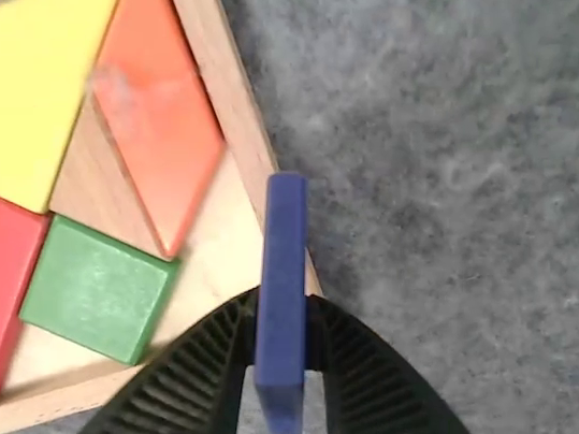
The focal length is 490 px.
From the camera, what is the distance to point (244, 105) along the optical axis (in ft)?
0.418

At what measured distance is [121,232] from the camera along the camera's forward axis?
0.140 metres

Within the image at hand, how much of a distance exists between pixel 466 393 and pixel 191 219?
0.101 m

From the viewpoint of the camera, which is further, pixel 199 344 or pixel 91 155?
pixel 91 155

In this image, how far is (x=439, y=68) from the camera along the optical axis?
0.128m

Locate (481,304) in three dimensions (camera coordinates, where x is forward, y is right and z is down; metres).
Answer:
(0.144, 0.057, 0.026)

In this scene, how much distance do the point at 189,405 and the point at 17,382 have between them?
106 mm

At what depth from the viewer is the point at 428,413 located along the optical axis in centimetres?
8.6

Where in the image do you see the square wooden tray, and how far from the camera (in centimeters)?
[239, 110], 12.8 centimeters

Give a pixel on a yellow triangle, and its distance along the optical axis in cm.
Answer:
(28, 76), 13.0 cm

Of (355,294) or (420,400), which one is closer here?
(420,400)

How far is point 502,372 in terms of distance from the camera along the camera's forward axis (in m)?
0.149

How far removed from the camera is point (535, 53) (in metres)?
0.125

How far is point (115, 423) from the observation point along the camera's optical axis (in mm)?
83

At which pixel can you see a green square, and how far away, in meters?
(100, 289), 0.144 meters

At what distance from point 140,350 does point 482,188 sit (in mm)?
112

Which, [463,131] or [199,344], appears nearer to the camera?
[199,344]

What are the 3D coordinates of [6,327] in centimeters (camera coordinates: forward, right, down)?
(14.9, -8.5, 3.3)

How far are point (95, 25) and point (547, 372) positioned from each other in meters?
0.161

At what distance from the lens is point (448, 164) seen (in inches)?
5.27
